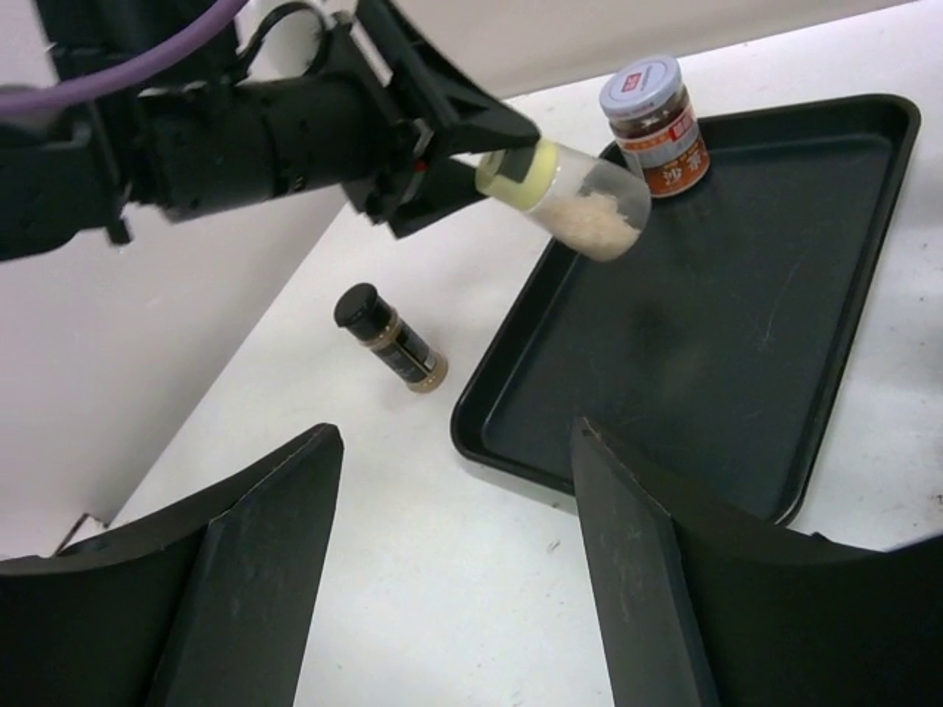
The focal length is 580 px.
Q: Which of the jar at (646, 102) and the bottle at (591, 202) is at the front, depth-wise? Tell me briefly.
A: It's the bottle.
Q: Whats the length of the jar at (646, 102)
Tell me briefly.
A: I'd say 10.4 centimetres.
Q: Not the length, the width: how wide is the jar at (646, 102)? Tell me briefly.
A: 5.9 centimetres, roughly.
